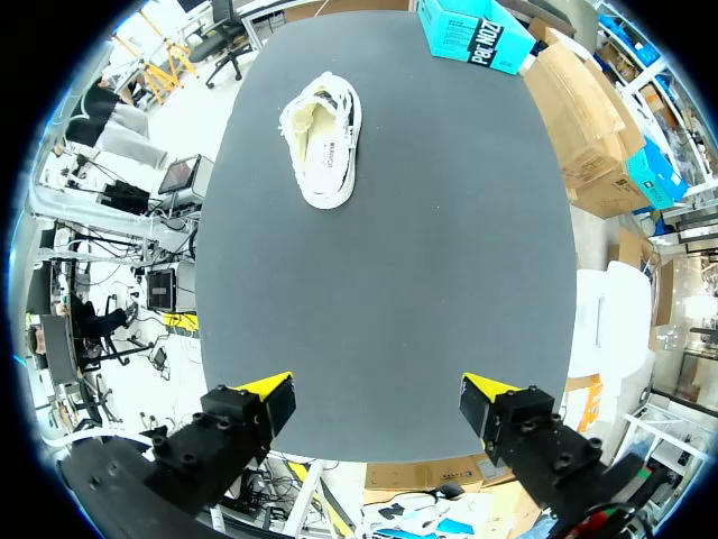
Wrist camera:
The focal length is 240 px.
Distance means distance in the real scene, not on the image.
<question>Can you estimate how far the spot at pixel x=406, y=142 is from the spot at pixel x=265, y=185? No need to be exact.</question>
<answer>0.24 metres</answer>
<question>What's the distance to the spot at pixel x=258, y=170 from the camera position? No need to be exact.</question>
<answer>0.33 metres</answer>
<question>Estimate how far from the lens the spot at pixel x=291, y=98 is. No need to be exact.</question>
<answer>0.34 metres</answer>
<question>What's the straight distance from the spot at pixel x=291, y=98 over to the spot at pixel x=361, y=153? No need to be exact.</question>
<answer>0.22 metres</answer>
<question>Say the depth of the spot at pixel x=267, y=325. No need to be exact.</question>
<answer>0.33 metres</answer>
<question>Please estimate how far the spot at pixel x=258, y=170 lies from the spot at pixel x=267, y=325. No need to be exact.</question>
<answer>0.26 metres</answer>
